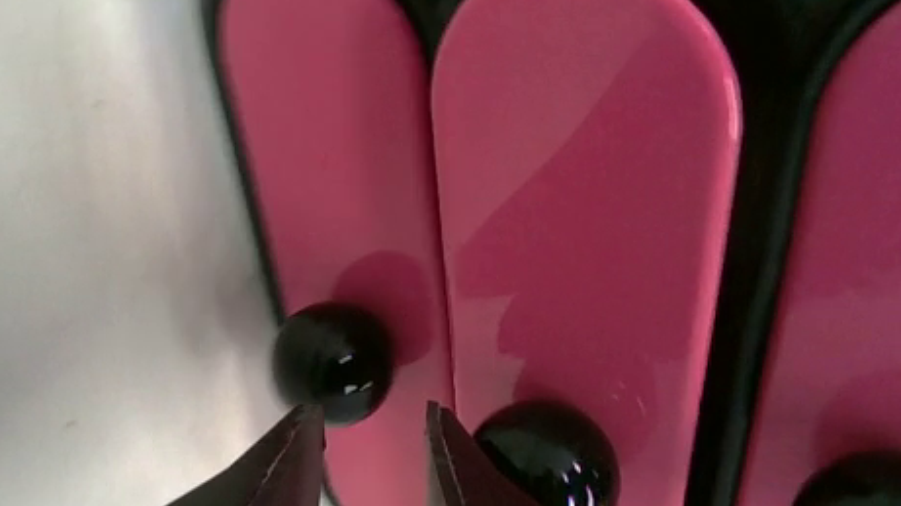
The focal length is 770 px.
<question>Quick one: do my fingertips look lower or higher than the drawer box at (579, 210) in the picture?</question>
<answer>lower</answer>
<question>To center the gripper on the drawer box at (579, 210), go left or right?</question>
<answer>right</answer>
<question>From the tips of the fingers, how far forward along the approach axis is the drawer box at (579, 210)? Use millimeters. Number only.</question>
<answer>21</answer>
